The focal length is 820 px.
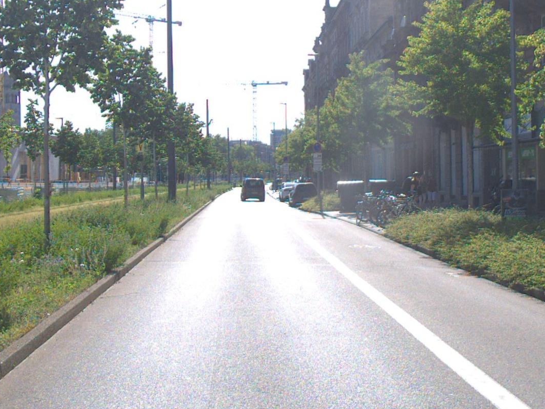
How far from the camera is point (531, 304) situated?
11.2 metres

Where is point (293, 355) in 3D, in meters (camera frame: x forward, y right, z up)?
(7.57, 0.19, -1.31)

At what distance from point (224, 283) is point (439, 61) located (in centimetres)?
1214

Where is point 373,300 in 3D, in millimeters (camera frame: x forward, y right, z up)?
(11195, 1358, -1237)

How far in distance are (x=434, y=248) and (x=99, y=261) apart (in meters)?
8.63

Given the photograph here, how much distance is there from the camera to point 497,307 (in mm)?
10903

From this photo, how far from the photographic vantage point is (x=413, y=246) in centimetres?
2072

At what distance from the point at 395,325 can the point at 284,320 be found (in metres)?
1.26

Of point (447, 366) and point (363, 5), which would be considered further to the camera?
point (363, 5)

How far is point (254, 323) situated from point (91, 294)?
228 centimetres

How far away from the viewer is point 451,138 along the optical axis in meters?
43.4

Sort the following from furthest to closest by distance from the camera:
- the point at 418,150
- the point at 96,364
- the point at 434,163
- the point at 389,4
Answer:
the point at 389,4 > the point at 418,150 > the point at 434,163 > the point at 96,364

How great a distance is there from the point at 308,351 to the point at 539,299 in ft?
17.7

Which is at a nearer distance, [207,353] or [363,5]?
[207,353]

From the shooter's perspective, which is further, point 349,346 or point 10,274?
point 10,274

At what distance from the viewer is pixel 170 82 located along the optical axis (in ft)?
126

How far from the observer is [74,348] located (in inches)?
301

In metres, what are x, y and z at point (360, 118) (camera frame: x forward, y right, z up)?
(42.25, 4.49, 4.17)

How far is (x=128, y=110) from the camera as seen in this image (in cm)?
2314

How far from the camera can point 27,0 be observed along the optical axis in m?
13.4

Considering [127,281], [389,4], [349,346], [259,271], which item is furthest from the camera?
[389,4]

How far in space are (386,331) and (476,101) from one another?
16032 millimetres

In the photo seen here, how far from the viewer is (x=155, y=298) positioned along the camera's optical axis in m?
11.0
